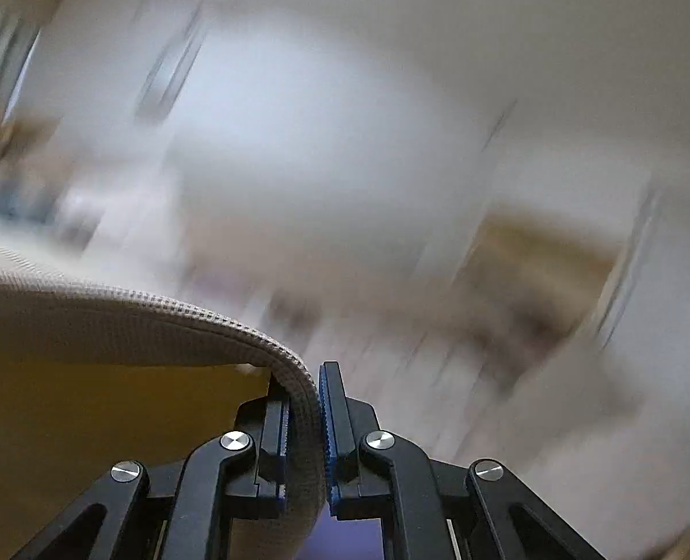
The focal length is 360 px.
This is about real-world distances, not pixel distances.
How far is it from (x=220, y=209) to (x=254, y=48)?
670 mm

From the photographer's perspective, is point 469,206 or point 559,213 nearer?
point 559,213

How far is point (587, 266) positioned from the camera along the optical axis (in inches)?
50.85

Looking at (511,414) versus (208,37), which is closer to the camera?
(511,414)

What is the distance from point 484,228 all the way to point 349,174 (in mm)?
696

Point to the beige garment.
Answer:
(15, 345)

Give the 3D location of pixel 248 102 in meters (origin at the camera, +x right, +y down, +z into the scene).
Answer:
(-0.358, -0.692, 1.222)

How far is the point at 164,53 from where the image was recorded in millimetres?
1044

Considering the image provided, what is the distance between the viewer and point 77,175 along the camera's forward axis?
0.961 metres

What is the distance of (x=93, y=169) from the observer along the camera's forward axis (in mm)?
1058

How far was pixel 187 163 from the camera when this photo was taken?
4.057ft

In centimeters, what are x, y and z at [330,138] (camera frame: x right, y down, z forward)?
(-5.1, -56.2, 134.0)

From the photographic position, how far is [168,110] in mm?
1153

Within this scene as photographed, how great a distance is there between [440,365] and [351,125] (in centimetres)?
97.9

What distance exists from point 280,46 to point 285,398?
1.454 meters

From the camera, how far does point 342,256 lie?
1416 millimetres

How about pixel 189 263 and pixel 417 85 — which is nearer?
pixel 189 263

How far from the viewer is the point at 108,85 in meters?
1.049
